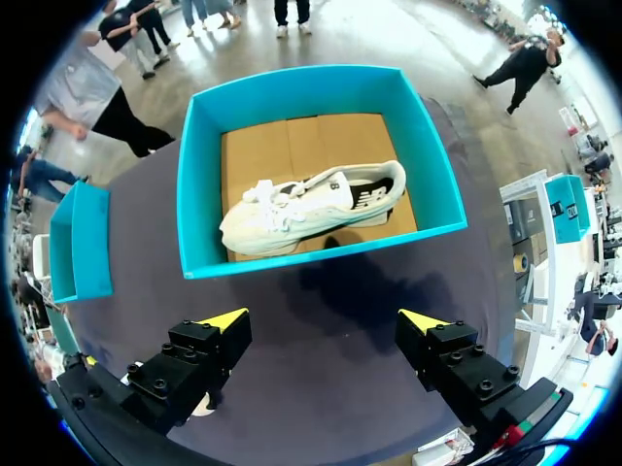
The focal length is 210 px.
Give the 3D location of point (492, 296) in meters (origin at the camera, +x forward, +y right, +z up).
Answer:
(0.363, 0.412, -0.143)

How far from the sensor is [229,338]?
0.08 m

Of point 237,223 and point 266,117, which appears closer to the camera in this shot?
point 237,223

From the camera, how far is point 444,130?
0.40 meters

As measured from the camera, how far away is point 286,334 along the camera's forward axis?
33.5cm

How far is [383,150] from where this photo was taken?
375 millimetres

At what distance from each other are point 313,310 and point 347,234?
146mm

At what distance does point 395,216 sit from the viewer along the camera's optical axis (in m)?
0.36

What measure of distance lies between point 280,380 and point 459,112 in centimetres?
80.8

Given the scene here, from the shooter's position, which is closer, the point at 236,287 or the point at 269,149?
the point at 236,287

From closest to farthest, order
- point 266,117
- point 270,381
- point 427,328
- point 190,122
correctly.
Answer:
point 427,328
point 190,122
point 270,381
point 266,117

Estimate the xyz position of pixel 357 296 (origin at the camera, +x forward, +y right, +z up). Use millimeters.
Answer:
(348, 58, -102)

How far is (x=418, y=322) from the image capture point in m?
0.08

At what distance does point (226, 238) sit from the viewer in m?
0.28

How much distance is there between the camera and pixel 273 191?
25.6 cm

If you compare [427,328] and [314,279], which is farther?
[314,279]

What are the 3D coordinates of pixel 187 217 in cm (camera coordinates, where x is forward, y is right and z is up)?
(22.2, -17.9, 2.7)

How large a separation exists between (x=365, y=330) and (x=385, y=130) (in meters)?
0.41

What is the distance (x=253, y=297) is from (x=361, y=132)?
383 millimetres

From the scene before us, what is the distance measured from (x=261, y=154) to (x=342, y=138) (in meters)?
0.16

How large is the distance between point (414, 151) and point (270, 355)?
45.2 cm

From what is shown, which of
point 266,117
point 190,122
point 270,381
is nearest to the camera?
point 190,122

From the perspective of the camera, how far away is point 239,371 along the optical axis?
0.32 metres
